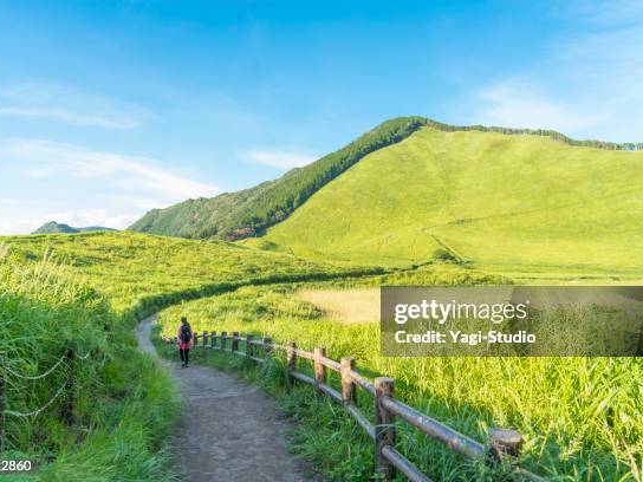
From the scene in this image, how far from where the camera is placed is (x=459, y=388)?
6945 millimetres

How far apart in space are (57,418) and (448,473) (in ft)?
16.2

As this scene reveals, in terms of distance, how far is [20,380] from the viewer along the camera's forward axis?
226 inches

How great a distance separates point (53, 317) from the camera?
6938 mm

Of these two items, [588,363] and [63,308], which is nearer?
[588,363]

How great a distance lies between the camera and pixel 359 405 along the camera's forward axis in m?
7.39

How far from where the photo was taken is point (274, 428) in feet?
27.8

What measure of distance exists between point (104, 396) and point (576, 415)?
682cm

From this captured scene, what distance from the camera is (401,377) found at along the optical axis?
319 inches

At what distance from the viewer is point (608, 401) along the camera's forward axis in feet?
17.8

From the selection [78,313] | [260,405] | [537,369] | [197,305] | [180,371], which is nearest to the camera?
[537,369]

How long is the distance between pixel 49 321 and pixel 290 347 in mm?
5008

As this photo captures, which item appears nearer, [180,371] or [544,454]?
[544,454]

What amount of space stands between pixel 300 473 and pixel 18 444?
11.2ft

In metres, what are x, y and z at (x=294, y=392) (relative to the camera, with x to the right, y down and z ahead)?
(-0.52, 2.98, 9.65)

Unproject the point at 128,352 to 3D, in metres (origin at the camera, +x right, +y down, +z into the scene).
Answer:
(-4.29, 2.48, 10.88)

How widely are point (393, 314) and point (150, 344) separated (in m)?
15.0

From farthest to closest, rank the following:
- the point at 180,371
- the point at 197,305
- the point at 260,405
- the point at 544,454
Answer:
the point at 197,305 → the point at 180,371 → the point at 260,405 → the point at 544,454

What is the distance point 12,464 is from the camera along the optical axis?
14.3ft

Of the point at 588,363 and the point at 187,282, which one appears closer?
the point at 588,363

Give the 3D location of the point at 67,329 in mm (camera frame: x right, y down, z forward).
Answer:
(-3464, 1206, 6688)

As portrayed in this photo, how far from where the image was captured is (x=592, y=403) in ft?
18.7

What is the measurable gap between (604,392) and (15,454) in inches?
252
